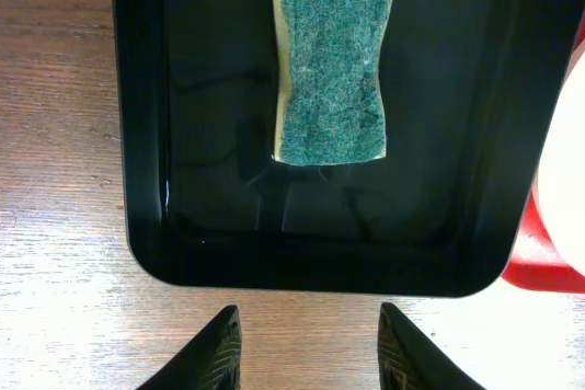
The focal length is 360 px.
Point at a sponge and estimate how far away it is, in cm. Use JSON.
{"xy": [331, 124], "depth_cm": 16.1}
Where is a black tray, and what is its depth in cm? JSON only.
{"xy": [394, 225], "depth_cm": 21.3}
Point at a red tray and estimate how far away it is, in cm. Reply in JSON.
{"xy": [538, 272], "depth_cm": 22.7}
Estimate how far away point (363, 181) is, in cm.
20.3
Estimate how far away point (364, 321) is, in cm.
23.8
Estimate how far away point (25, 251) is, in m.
0.21
